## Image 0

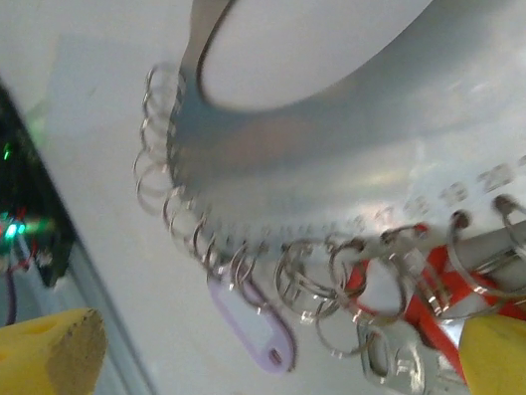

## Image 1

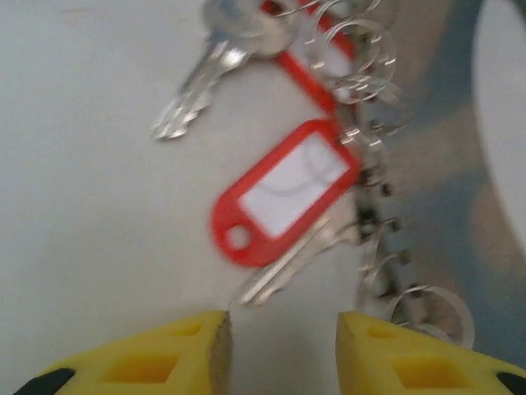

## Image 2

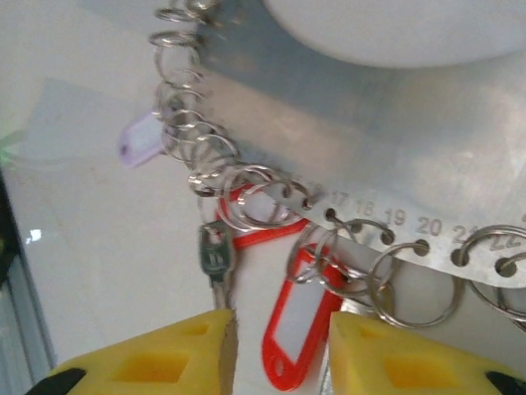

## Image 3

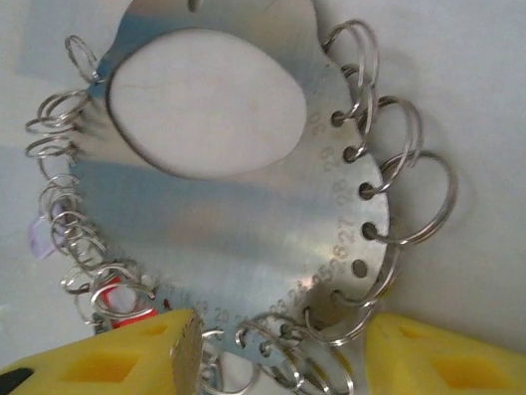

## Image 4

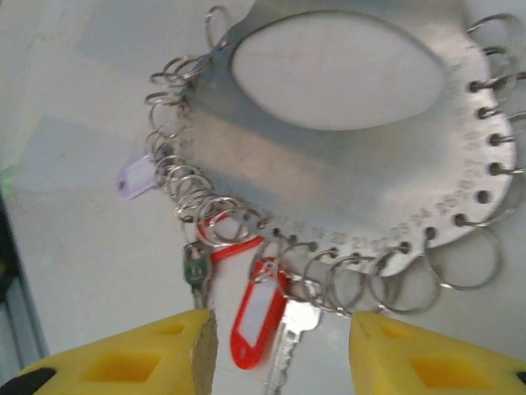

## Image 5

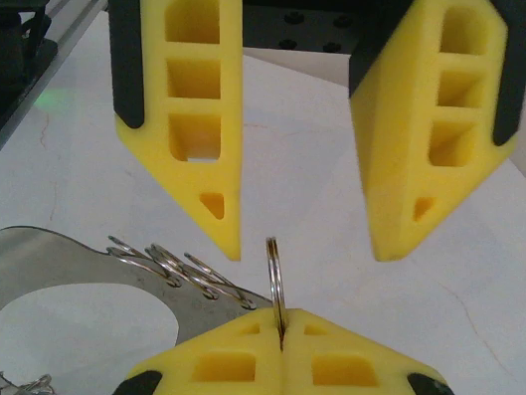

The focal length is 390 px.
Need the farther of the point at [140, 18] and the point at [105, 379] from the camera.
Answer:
The point at [105, 379], it's more distant.
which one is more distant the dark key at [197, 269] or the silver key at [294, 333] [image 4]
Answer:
Looks like the dark key.
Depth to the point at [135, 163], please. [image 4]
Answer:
About 9.6 inches from the camera.
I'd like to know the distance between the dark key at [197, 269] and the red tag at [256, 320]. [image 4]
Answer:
About 1.7 inches, straight-line.
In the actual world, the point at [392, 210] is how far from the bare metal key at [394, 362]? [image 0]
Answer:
Somewhere around 1.8 inches.
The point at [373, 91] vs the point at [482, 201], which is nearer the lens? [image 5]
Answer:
Pretty sure it's the point at [373, 91].
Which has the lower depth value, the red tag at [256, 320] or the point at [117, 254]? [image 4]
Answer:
The red tag at [256, 320], I think.
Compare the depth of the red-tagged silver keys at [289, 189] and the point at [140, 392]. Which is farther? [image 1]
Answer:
It's the red-tagged silver keys at [289, 189].
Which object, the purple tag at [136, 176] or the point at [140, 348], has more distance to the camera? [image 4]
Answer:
The purple tag at [136, 176] is more distant.
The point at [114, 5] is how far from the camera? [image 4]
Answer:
11.9 inches.
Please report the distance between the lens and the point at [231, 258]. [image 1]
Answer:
Roughly 3.8 inches from the viewpoint.
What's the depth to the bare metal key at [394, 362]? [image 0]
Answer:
Looks like 4.5 inches.
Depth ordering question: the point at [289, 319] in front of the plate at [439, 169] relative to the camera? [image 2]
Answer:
no
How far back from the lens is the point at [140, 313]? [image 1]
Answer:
Somewhere near 3.5 inches.
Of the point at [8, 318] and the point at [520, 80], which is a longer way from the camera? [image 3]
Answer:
The point at [8, 318].
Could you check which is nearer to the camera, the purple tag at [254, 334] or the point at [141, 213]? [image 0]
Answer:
It's the purple tag at [254, 334].
